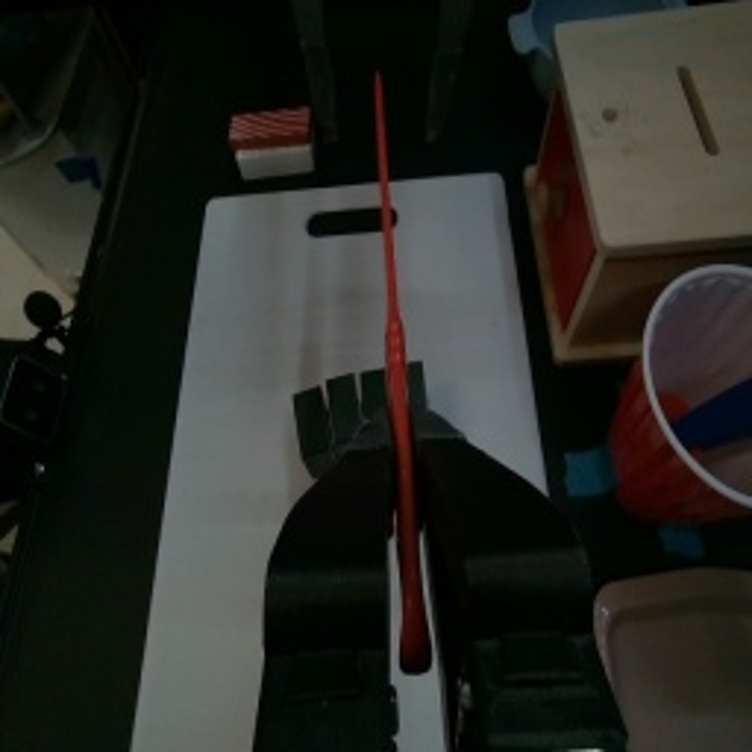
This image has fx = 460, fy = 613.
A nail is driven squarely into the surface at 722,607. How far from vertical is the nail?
About 28°.
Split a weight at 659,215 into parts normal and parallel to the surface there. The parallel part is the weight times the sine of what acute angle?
About 4°.
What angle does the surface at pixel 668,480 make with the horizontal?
About 79°.
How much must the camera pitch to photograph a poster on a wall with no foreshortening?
About 61°.
